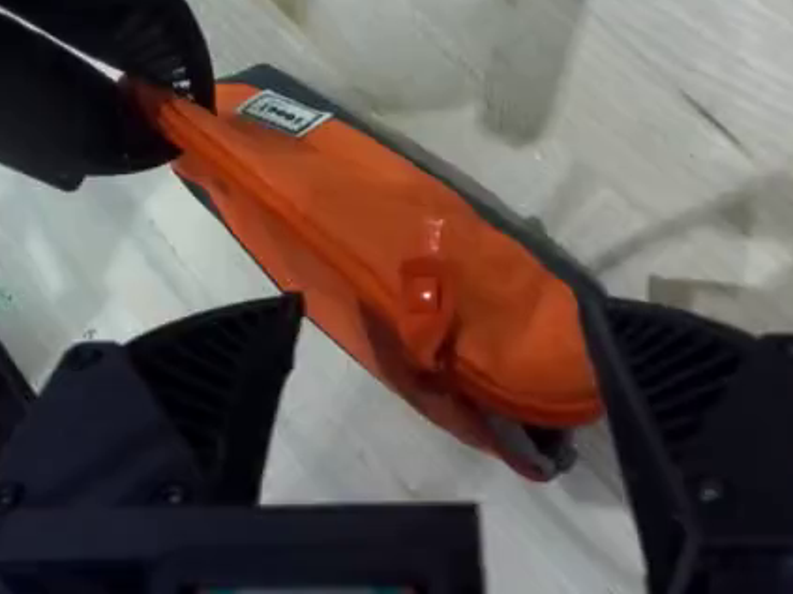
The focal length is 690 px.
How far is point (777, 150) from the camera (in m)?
0.253
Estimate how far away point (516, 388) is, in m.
0.215
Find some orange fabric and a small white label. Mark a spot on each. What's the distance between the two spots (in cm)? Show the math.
Orange fabric: pixel (437, 300), depth: about 20.8 cm
Small white label: pixel (270, 107), depth: about 28.9 cm
Difference in the image plane: about 10.3 cm
Depth difference = 28.9 - 20.8 = 8.1 cm
Distance = sqrt(difference in the image plane^2 + depth difference^2) = sqrt(10.3^2 + 8.1^2) = 13.1 cm
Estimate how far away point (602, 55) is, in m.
0.276
